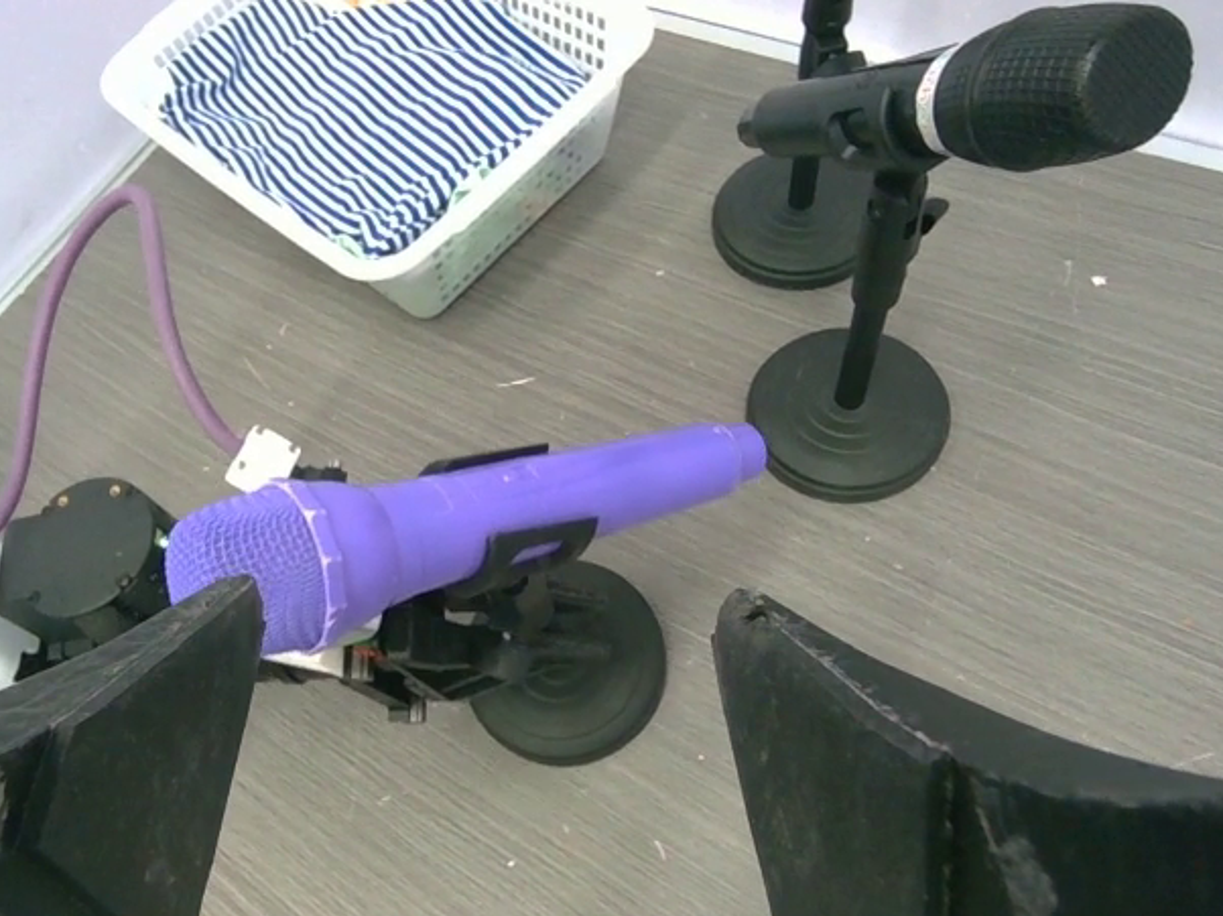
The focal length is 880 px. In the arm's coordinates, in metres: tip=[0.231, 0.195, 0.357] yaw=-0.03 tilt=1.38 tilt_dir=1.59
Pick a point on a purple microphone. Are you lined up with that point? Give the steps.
Purple microphone: at (342, 547)
Going straight down, the gripper lands at: (635, 849)
Error right in the image: about -0.049 m
Error up in the image: about 0.042 m
Image right, in the arm's axes = (cos(yaw), sin(yaw)) = (cos(-0.03), sin(-0.03)) = (1.000, -0.030)
Image up, in the arm's axes = (-sin(yaw), cos(yaw)) = (0.030, 1.000)
Move = error right * image right + error up * image up = -0.049 * (1.000, -0.030) + 0.042 * (0.030, 1.000) = (-0.048, 0.043) m
Goal = tip + move = (0.231, 0.195) + (-0.048, 0.043) = (0.183, 0.238) m
Distance to move = sqrt((-0.048)^2 + 0.043^2) = 0.064 m
Lined up (within 0.02 m)? 0.064 >= 0.02, so no
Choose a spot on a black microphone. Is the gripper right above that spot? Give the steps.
Black microphone: at (1059, 90)
Going straight down, the gripper lands at: (635, 849)
Error right in the image: about 0.149 m
Error up in the image: about 0.156 m
Image right, in the arm's axes = (cos(yaw), sin(yaw)) = (cos(-0.03), sin(-0.03)) = (1.000, -0.030)
Image up, in the arm's axes = (-sin(yaw), cos(yaw)) = (0.030, 1.000)
Move = error right * image right + error up * image up = 0.149 * (1.000, -0.030) + 0.156 * (0.030, 1.000) = (0.154, 0.152) m
Goal = tip + move = (0.231, 0.195) + (0.154, 0.152) = (0.385, 0.347) m
Distance to move = sqrt(0.154^2 + 0.152^2) = 0.216 m
Lined up (within 0.02 m)? 0.216 >= 0.02, so no
